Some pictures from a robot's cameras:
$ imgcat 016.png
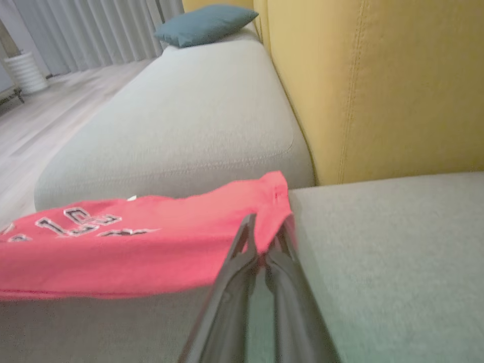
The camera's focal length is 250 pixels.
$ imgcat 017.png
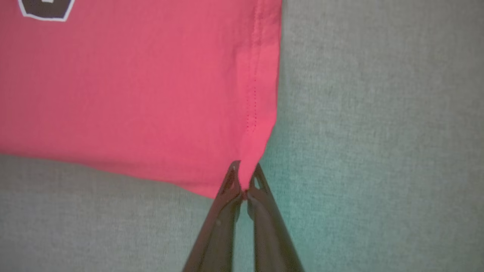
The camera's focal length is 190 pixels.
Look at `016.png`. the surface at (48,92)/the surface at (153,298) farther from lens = surface at (48,92)
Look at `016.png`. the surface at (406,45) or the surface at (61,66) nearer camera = surface at (406,45)
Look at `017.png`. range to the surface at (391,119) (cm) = 13
